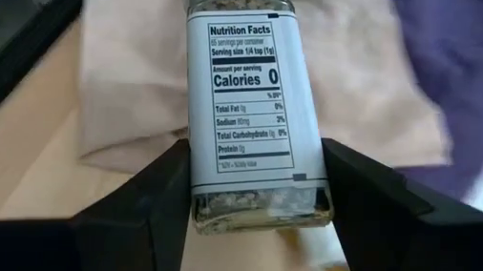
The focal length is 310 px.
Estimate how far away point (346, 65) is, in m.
0.211
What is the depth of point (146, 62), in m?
0.207
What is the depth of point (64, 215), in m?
0.177
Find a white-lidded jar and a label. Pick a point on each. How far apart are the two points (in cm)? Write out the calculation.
White-lidded jar: at (259, 169), depth ≈ 8.9 cm
Label: at (246, 59), depth ≈ 10.2 cm
Difference across the image ≈ 3.3 cm
Depth difference = 10.2 - 8.9 = 1.3 cm
Distance = sqrt(difference across the image^2 + depth difference^2) = sqrt(3.3^2 + 1.3^2) = 3.5 cm
